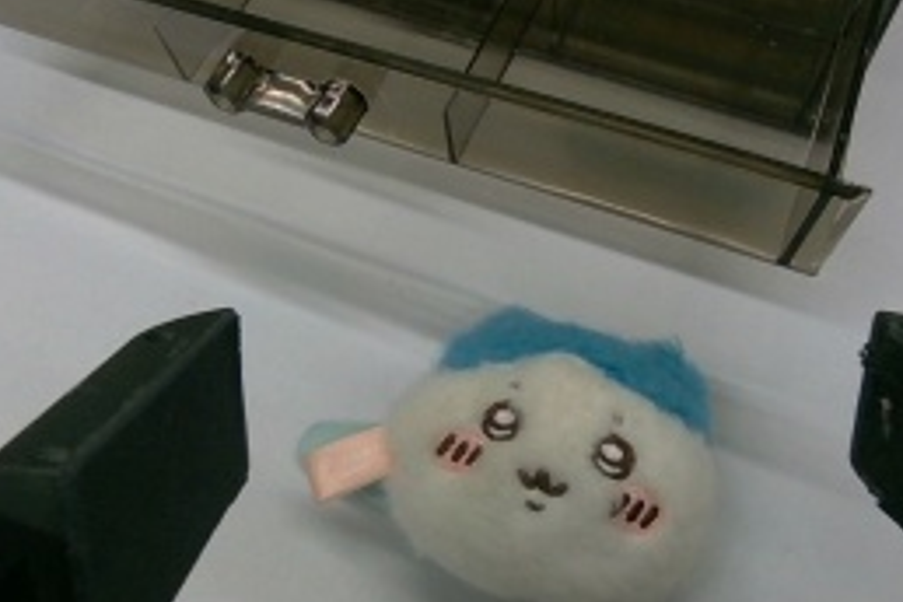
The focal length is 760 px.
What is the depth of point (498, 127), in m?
0.148
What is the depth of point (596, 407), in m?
0.135
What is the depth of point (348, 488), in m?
0.147
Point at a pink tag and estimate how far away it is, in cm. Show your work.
Pixel: (351, 463)
Edges: (308, 478), (388, 451)
Apparent size = √((388 - 308)² + (478 - 451)²) = 84 px
Physical size ≈ 1.7 cm
Distance from the camera = focal length · physical size / apparent size = 760 · 1.7 / 84 = 15.4 cm
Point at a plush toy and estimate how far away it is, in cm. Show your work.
Pixel: (537, 453)
Edges: (381, 423), (715, 499)
Apparent size = √((715 - 381)² + (499 - 423)²) = 343 px
Physical size ≈ 6.3 cm
Distance from the camera = focal length · physical size / apparent size = 760 · 6.3 / 343 = 14.0 cm
